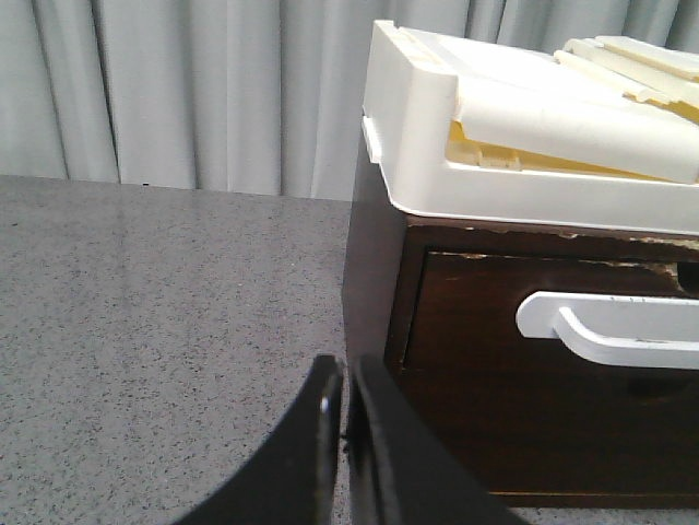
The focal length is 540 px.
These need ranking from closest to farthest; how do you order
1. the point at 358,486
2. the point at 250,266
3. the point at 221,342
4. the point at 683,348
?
1. the point at 358,486
2. the point at 683,348
3. the point at 221,342
4. the point at 250,266

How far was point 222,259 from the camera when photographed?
2.056 ft

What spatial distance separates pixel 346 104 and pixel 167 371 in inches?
16.88

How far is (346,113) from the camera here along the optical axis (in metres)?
0.738

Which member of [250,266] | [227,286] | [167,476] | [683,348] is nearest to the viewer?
[683,348]

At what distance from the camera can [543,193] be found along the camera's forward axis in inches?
10.90

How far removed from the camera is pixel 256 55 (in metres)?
0.687

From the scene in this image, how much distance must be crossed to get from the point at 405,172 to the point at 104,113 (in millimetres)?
593

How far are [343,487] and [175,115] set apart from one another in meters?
0.538

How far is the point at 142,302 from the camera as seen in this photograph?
54.0 centimetres

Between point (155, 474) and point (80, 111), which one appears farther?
point (80, 111)

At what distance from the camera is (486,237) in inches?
10.93

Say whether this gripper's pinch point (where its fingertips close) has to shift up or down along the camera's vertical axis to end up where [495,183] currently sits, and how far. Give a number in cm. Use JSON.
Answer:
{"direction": "up", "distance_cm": 6.2}

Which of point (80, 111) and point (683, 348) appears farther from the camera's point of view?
point (80, 111)

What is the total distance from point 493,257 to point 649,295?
0.094m

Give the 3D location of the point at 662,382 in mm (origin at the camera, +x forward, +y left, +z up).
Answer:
(331, -190, -86)

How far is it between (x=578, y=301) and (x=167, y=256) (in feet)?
1.535

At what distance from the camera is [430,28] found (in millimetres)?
699

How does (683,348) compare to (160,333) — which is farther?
(160,333)

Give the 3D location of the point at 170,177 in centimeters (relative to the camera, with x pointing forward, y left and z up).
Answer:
(77.5, 25.7, 9.0)

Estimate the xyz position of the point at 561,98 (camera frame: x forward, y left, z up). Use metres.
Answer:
(0.268, -0.104, 0.070)

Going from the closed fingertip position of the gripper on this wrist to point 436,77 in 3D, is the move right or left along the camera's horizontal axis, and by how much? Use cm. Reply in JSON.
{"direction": "right", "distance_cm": 4.1}

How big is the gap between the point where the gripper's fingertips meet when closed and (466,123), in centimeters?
17.9

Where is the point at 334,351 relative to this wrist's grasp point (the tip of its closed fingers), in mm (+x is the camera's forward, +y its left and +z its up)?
(389, 14, -71)

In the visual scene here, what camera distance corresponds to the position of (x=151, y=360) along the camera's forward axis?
0.469 meters

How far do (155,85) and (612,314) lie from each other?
0.617m

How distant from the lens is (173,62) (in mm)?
693
